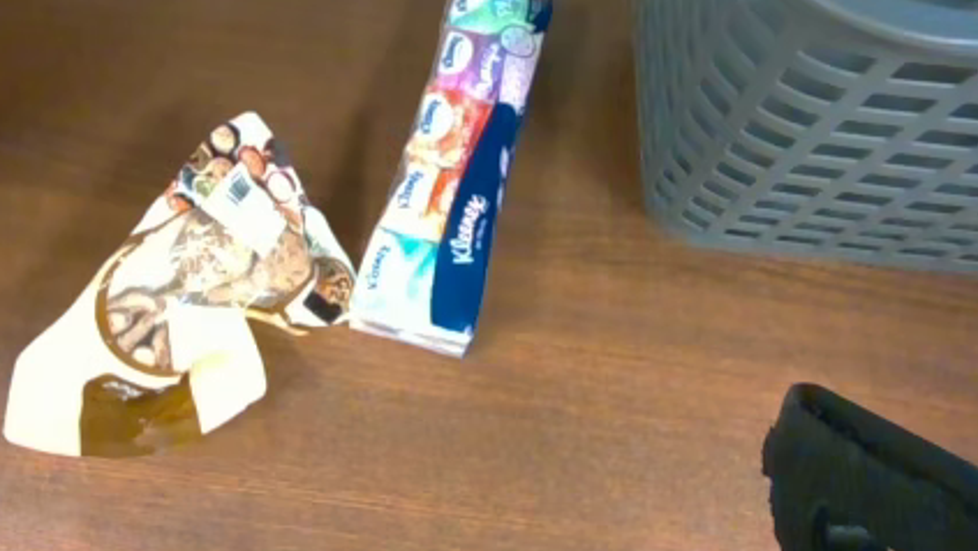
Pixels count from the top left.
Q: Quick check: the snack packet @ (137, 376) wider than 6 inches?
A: no
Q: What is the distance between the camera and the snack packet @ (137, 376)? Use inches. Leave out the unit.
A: 16.7
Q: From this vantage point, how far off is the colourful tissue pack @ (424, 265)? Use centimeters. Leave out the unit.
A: 44.0
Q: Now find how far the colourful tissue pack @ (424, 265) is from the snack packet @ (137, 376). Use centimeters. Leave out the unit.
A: 17.4
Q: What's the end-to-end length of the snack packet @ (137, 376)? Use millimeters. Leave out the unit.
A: 191
